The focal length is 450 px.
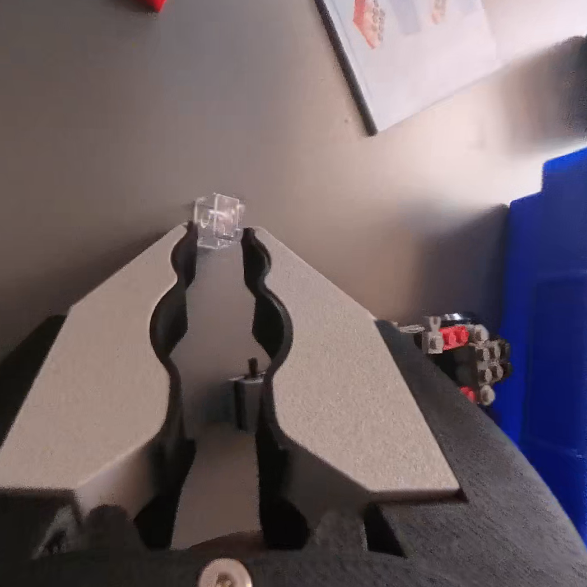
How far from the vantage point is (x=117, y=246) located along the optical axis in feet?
0.44

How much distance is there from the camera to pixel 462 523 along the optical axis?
67mm

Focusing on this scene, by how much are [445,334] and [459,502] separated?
0.12 metres

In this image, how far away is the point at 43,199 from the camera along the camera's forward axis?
0.397 ft

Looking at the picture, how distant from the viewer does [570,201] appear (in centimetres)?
23.4

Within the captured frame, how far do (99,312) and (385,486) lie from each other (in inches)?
2.51

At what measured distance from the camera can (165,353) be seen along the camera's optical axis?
101 millimetres

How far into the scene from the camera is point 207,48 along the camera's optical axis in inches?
6.23

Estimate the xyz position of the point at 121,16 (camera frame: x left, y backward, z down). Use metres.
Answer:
(0.058, -0.138, -0.092)

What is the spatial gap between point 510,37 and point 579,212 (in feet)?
0.44

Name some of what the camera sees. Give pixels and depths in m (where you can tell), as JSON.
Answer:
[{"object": "small clear square brick", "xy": [217, 221]}, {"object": "blue plastic parts bin", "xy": [560, 321], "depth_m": 0.221}, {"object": "open instruction booklet", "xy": [415, 19], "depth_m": 0.234}, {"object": "grey-and-red half-built model", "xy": [467, 356], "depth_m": 0.193}]

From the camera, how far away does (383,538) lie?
6.6 cm

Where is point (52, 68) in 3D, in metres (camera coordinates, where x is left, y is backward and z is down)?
(0.073, -0.124, -0.068)

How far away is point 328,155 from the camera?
19.3 centimetres
